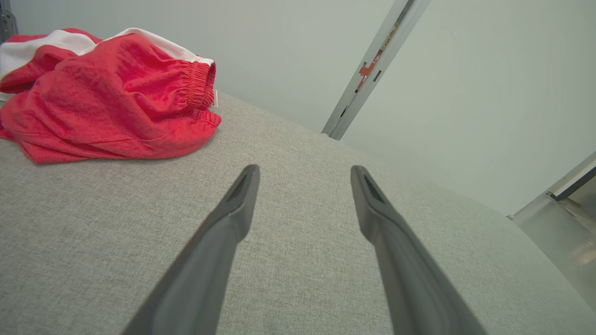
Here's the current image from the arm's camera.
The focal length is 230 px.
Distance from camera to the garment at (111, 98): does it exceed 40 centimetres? no
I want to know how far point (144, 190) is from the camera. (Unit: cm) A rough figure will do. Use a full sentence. The distance from the camera to point (144, 190) comes out to 20 centimetres.
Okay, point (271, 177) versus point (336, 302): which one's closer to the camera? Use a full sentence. Of point (271, 177) and point (336, 302), the one in front from the camera's view is point (336, 302).
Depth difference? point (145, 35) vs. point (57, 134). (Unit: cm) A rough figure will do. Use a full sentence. Relative to the camera, point (145, 35) is deeper than point (57, 134) by 7 centimetres.
